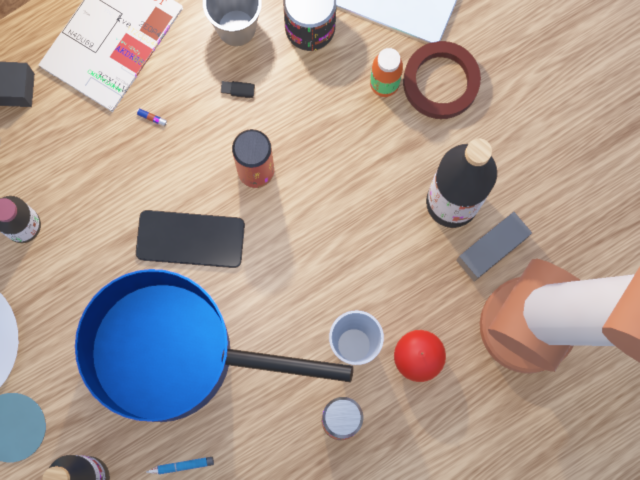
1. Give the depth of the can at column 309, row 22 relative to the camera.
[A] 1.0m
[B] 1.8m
B
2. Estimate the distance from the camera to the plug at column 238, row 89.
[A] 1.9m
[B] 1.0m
A
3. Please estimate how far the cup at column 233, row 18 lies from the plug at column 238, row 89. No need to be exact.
0.1m.
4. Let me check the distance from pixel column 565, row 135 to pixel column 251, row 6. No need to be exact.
0.5m.
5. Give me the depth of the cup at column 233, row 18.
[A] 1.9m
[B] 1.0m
A
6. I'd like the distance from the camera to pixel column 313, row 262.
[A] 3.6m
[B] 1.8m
B
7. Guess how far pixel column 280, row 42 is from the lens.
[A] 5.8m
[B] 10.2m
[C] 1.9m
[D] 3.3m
C
